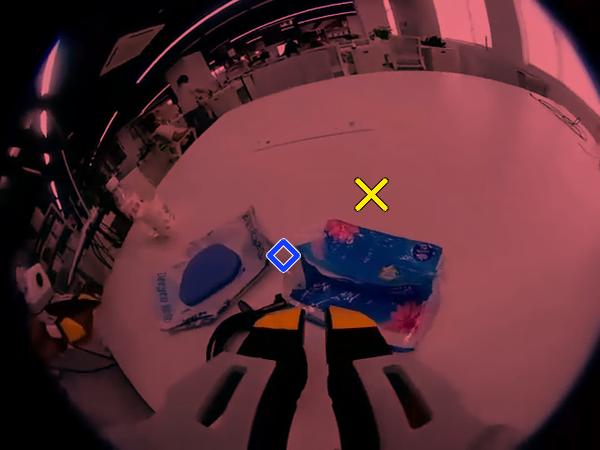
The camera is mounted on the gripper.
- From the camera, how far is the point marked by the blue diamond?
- About 228 mm.
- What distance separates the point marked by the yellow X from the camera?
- About 246 mm.
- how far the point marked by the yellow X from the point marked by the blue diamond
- About 133 mm.
